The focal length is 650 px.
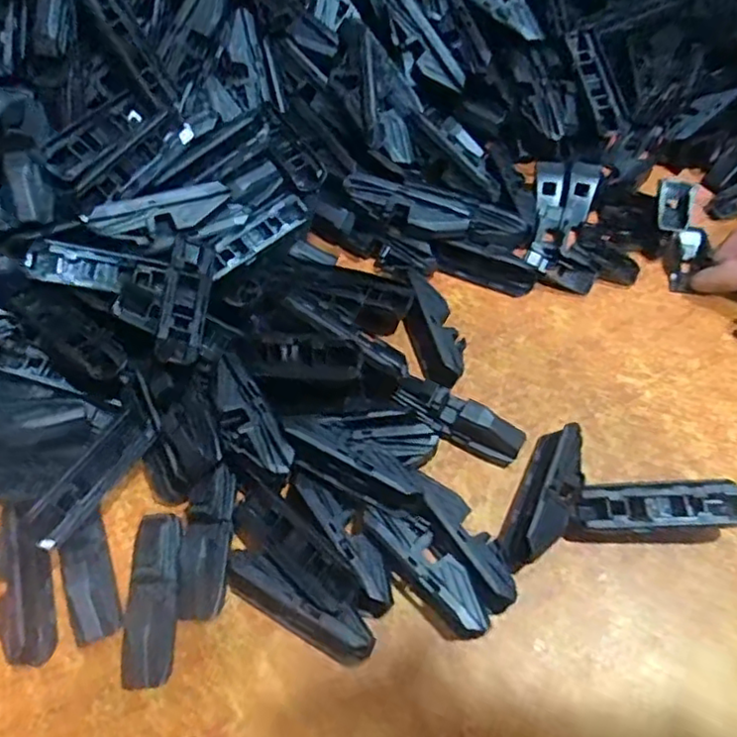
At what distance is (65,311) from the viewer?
33.4cm

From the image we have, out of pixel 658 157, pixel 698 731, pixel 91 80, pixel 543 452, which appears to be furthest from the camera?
pixel 658 157

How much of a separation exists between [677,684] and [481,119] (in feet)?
1.062

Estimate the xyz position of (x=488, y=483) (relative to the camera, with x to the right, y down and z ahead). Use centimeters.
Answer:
(5.9, 5.7, 31.9)

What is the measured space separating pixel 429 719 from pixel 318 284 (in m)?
0.216

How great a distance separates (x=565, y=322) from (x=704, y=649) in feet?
0.566

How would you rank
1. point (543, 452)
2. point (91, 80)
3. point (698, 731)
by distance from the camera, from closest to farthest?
point (698, 731), point (543, 452), point (91, 80)

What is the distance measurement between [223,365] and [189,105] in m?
0.166

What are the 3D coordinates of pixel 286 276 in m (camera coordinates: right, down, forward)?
(-0.045, -0.050, 0.359)

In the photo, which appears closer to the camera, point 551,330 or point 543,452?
point 543,452

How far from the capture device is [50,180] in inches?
12.74

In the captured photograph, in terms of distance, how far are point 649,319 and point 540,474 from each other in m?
0.119

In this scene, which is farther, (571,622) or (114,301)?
(114,301)

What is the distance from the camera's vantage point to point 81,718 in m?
0.274

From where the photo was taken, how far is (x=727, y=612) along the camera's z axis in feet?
0.936

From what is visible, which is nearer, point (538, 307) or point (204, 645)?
point (204, 645)

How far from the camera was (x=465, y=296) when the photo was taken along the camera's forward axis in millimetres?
376

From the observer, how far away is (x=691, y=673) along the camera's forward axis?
0.275 metres

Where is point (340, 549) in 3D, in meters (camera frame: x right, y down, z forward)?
(-0.012, 0.079, 0.285)

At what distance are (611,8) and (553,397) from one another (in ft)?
0.891

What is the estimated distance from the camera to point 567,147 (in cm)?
40.8

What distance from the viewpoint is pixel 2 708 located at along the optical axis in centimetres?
27.7

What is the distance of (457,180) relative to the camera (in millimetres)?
388
